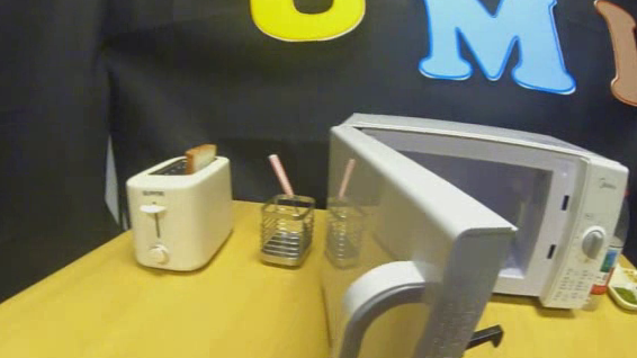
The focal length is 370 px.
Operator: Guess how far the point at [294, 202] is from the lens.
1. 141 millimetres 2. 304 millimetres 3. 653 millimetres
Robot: 3
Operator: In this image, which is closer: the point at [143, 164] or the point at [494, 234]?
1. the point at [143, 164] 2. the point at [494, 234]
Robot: 2
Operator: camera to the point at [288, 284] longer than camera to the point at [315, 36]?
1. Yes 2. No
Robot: 2
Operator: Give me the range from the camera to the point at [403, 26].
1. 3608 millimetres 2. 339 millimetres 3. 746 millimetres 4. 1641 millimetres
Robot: 3
